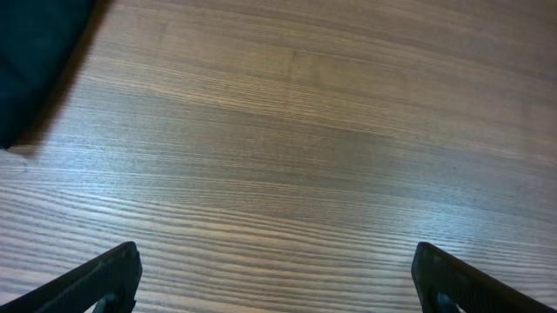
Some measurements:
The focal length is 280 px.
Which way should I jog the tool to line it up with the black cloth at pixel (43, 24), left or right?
left
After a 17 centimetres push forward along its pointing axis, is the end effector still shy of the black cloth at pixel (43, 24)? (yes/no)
yes
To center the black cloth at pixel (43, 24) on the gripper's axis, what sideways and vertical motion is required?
24.1 centimetres to the left and 6.8 centimetres up
